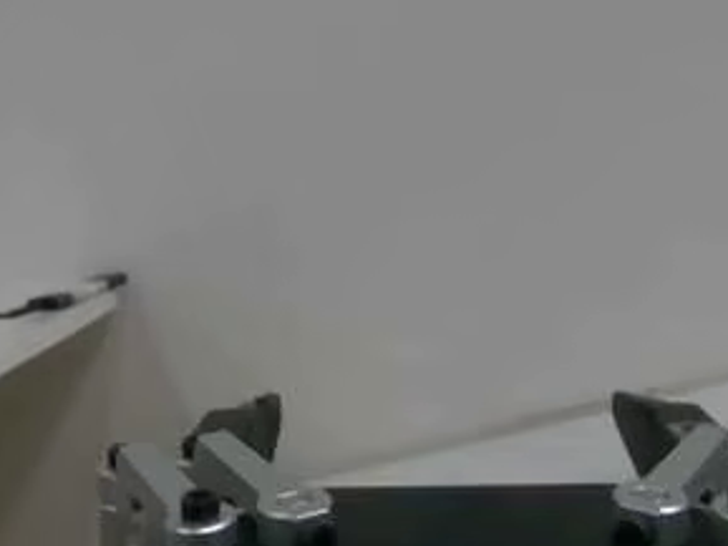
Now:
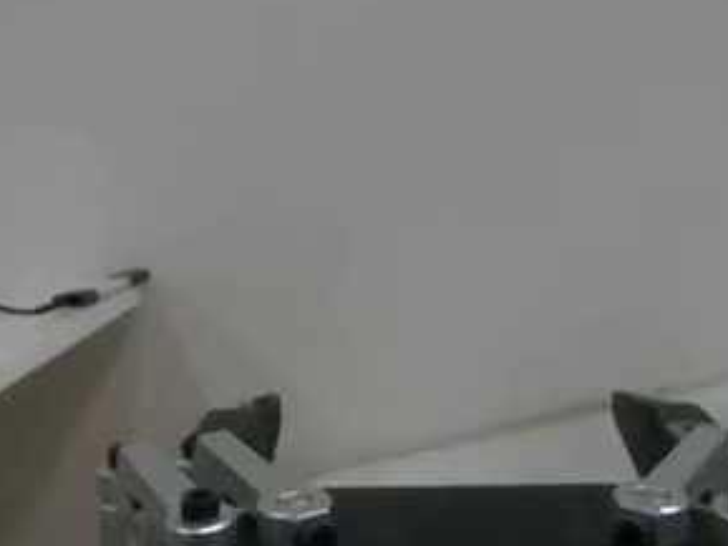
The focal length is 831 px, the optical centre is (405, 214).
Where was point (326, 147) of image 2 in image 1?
[307, 145]
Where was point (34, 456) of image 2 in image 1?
[9, 465]
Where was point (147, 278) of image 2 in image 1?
[125, 281]
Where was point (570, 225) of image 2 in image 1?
[556, 223]
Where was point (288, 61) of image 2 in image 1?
[268, 58]
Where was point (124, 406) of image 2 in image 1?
[102, 412]
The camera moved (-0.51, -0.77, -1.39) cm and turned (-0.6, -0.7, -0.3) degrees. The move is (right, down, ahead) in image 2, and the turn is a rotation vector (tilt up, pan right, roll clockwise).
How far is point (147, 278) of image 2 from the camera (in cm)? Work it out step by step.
Match in image 1: (125, 281)
Lens distortion: small
With the camera's turn undone = (125, 281) rotated by (0.6, 0.7, 0.3) degrees = (136, 271)
Parallax in x = 136 − 147 = -11 px
Pixels from centre = 136 − 405 = -269 px
Depth = (focal length × move right − pixels from centre × move ahead) / parallax = (831 × (-0.51) − (-269) × (-1.39)) / (-11) = (-423.81 − 373.91) / (-11) = -797.72 / (-11) = 72.5 cm
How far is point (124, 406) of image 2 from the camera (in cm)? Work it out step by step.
Match in image 1: (102, 412)
Lens distortion: small
With the camera's turn undone = (102, 412) rotated by (0.6, 0.7, 0.3) degrees = (113, 400)
Parallax in x = 113 − 124 = -11 px
Pixels from centre = 113 − 405 = -292 px
Depth = (focal length × move right − pixels from centre × move ahead) / parallax = (831 × (-0.51) − (-292) × (-1.39)) / (-11) = (-423.81 − 405.88) / (-11) = -829.69 / (-11) = 75.4 cm
